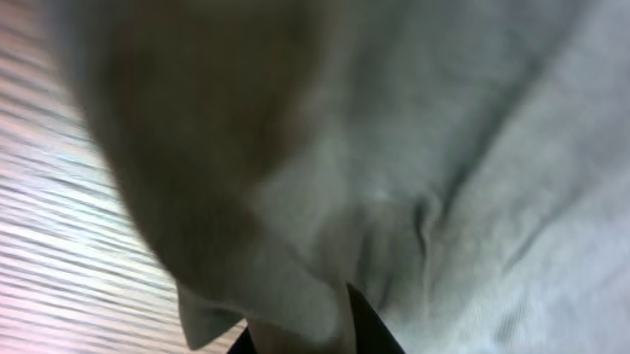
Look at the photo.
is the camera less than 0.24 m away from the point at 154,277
yep

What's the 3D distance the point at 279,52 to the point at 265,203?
0.036 m or so.

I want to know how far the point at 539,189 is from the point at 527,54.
About 0.042 m apart.

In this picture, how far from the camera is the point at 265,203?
Close to 0.095 m.

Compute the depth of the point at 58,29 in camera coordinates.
I'd estimate 0.069 m.

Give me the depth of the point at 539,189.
The depth is 0.113 m.

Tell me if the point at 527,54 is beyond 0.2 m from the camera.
nope

